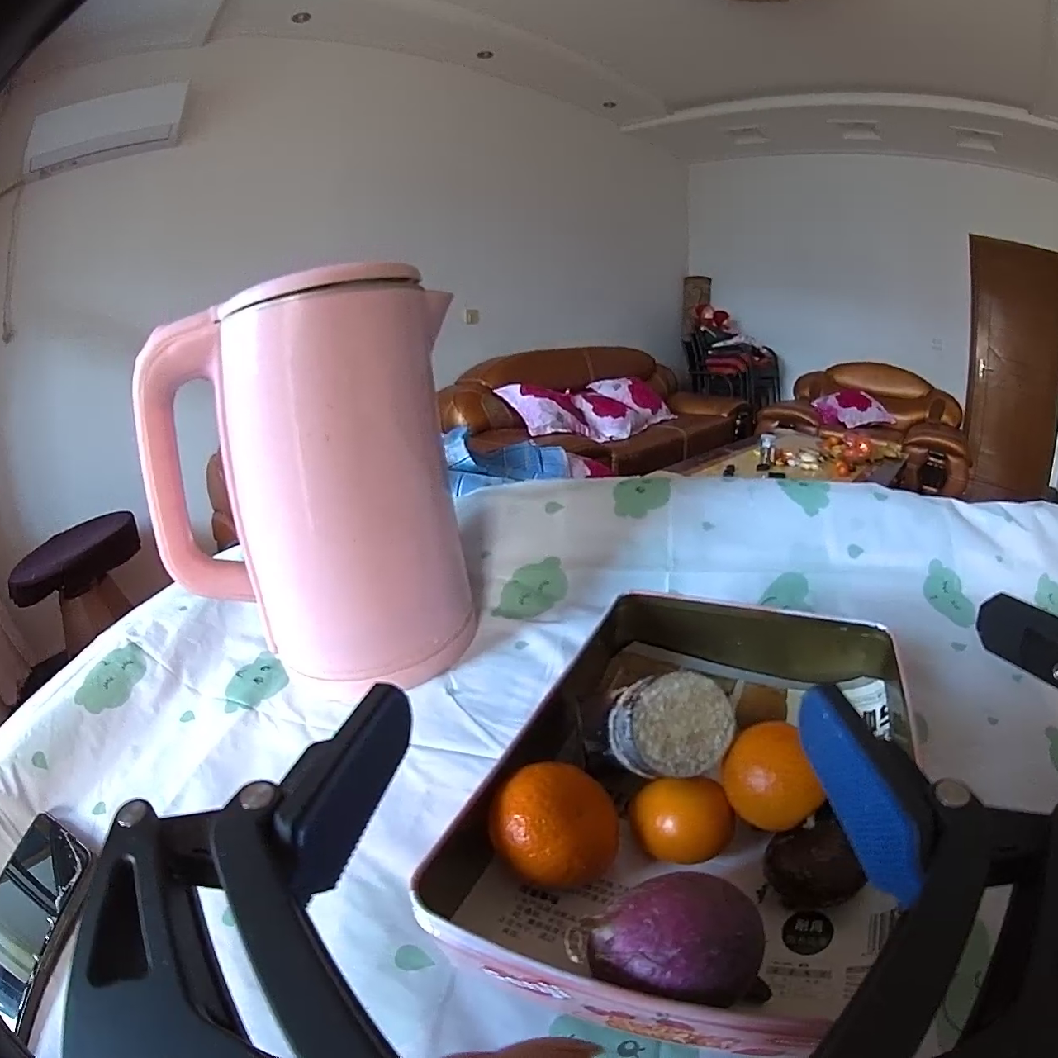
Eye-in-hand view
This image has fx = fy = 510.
The pink tin located at (889, 645) and the dark round fruit located at (811, 864) sit about 128 millimeters from each other.
From the viewpoint of this photo, the dark round fruit located at (811, 864) is 134 millimeters away.
Of the two, the cut brown stub located at (675, 723) and the tall pink kettle located at (337, 479), the one nearest the camera is the cut brown stub.
The real-world width of the cut brown stub located at (675, 723) is close to 46 millimeters.
